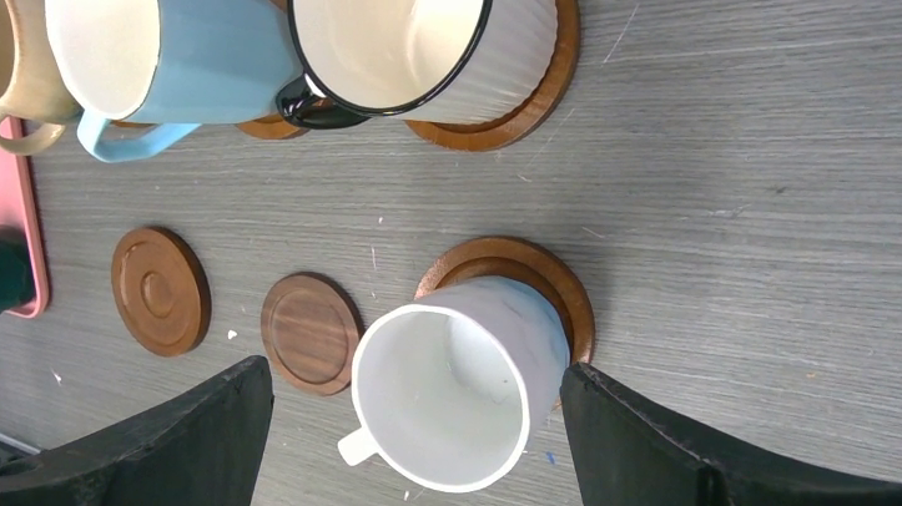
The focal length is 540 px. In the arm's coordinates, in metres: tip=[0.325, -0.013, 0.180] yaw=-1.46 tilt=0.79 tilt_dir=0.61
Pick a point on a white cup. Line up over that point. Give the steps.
White cup: at (460, 362)
Going straight down, the gripper lands at: (550, 285)
Gap right in the picture ≈ -0.053 m
Gap up in the picture ≈ -0.050 m
Picture right, in the arm's axes = (cos(yaw), sin(yaw)) = (cos(-1.46), sin(-1.46)) = (0.111, -0.994)
Picture up, in the arm's axes = (-sin(yaw), cos(yaw)) = (0.994, 0.111)
Move = gap right × picture right + gap up × picture up = -0.053 × (0.111, -0.994) + (-0.050) × (0.994, 0.111) = (-0.056, 0.047) m
Target = tip + move = (0.325, -0.013) + (-0.056, 0.047) = (0.269, 0.034) m
Distance to move = √((-0.056)² + 0.047²) = 0.073 m
Lined up to begin with (within 0.02 m)? 0.073 ≥ 0.02, so no
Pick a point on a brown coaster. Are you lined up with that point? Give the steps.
Brown coaster: at (159, 277)
Going straight down, the gripper lands at: (550, 285)
Gap right in the picture ≈ -0.325 m
Gap up in the picture ≈ -0.017 m
Picture right, in the arm's axes = (cos(yaw), sin(yaw)) = (cos(-1.46), sin(-1.46)) = (0.111, -0.994)
Picture up, in the arm's axes = (-sin(yaw), cos(yaw)) = (0.994, 0.111)
Move = gap right × picture right + gap up × picture up = -0.325 × (0.111, -0.994) + (-0.017) × (0.994, 0.111) = (-0.053, 0.321) m
Target = tip + move = (0.325, -0.013) + (-0.053, 0.321) = (0.272, 0.308) m
Distance to move = √((-0.053)² + 0.321²) = 0.325 m
Lined up (within 0.02 m)? 0.325 ≥ 0.02, so no
